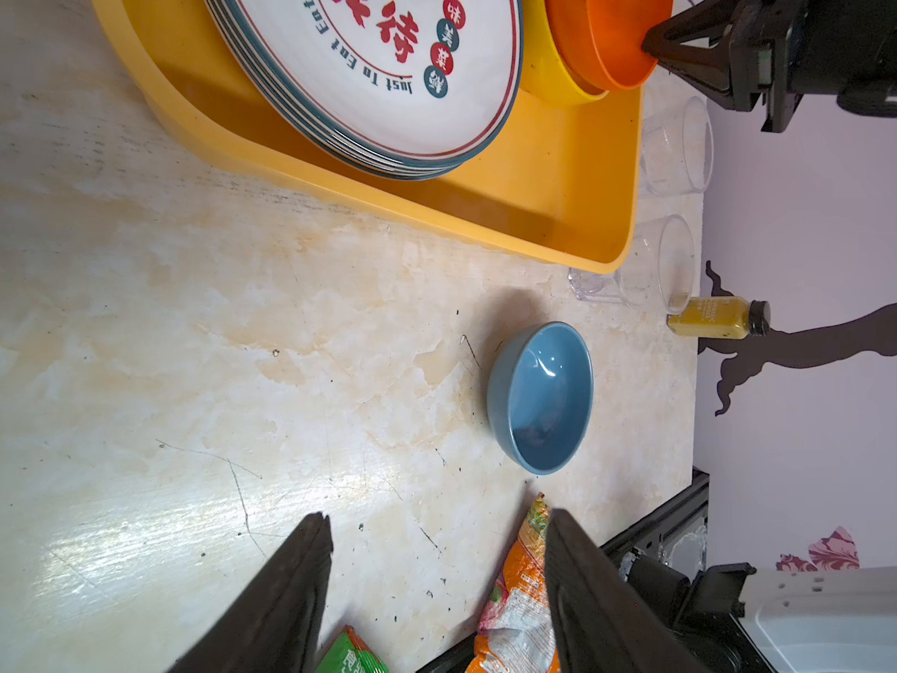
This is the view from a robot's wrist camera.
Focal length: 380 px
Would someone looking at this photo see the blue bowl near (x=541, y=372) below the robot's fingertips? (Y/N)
N
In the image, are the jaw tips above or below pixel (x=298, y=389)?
below
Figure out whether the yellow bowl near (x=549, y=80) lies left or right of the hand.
right
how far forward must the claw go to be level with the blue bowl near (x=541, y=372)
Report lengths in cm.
about 23.1 cm
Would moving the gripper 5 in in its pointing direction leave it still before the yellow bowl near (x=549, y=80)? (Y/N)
Y
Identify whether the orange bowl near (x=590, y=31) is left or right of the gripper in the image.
right
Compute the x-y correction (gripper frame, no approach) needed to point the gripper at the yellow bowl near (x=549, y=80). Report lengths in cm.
right by 9.1 cm, up by 11.2 cm
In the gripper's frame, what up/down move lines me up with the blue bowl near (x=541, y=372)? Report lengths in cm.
down by 11.0 cm
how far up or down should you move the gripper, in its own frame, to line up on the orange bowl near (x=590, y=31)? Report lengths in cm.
up by 13.4 cm
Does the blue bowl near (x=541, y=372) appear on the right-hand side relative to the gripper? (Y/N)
Y
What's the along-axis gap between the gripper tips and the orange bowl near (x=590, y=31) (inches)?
about 8.9 in
